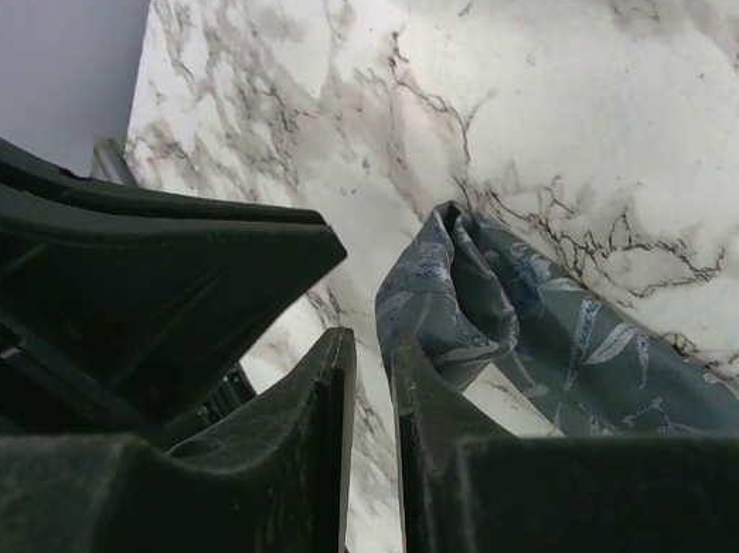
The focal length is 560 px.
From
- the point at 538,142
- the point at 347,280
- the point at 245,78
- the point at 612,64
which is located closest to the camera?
the point at 612,64

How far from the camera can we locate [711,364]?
5.73 inches

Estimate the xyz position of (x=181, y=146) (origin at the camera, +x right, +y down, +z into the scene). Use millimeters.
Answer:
(-128, -89, 381)

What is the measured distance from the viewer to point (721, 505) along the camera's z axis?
29 mm

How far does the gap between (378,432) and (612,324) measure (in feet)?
0.44

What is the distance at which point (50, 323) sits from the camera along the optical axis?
0.14m

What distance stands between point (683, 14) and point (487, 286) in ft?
0.30

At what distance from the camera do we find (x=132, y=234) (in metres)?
0.15

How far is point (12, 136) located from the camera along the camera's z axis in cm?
46.6

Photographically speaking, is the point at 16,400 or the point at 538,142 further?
the point at 538,142

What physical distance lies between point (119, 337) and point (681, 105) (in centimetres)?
16.6

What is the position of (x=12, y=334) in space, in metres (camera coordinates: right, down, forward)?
(-0.085, 0.014, 0.134)

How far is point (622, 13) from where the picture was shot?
0.15m

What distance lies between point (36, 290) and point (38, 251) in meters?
0.01

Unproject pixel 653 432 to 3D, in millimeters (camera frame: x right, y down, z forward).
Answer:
(77, 43, 148)

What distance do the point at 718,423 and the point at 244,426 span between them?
0.12 metres

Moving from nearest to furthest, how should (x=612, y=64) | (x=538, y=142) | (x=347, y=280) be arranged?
(x=612, y=64)
(x=538, y=142)
(x=347, y=280)

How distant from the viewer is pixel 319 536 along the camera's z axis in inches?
3.43

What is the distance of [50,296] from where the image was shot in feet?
0.48

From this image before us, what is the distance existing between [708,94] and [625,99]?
0.88 inches

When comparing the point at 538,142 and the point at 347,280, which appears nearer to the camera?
the point at 538,142

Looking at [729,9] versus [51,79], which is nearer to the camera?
[729,9]

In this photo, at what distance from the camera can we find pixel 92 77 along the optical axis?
46.5 centimetres
